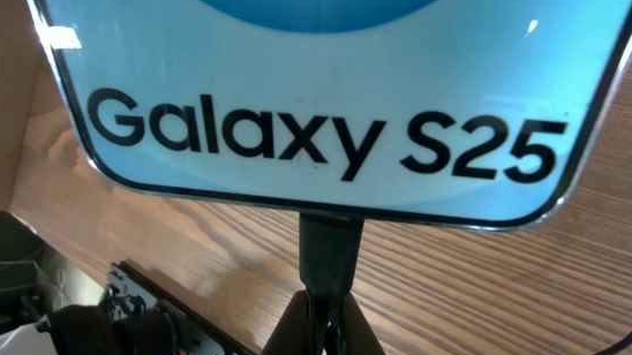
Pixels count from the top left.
camera depth of the point at column 134, row 269 - 531 millimeters
the point at column 375, row 270 z-depth - 351 millimeters
distance camera to the point at column 436, row 352 - 319 millimeters
extra camera distance the point at column 401, row 310 compared to the point at column 306, row 352 - 270 millimeters
depth at the point at column 108, row 297 - 516 millimeters
the point at column 501, row 334 depth value - 294 millimeters
the point at column 375, row 270 to the point at column 501, row 334 straight line - 114 millimeters
distance between the point at column 401, row 310 and the point at column 134, row 269 - 385 millimeters
